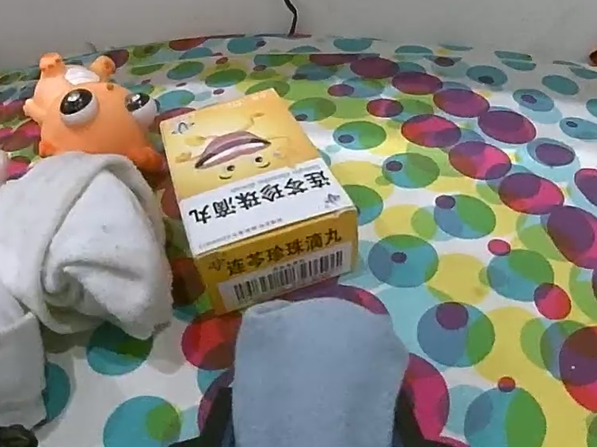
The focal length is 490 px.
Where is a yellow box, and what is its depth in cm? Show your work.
Location: (268, 216)
Edge pixels: (182, 221), (330, 171)
Apparent size = sqrt((330 - 182)**2 + (221 - 171)**2) = 156 px
Actual size ~ 5.0 cm
Depth = focal length * actual size / apparent size = 490 * 5.0 / 156 = 15.7 cm
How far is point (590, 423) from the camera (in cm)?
12.1
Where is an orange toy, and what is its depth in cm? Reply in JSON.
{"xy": [78, 109], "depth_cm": 17.8}
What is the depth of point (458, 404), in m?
0.13
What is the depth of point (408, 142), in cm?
21.5
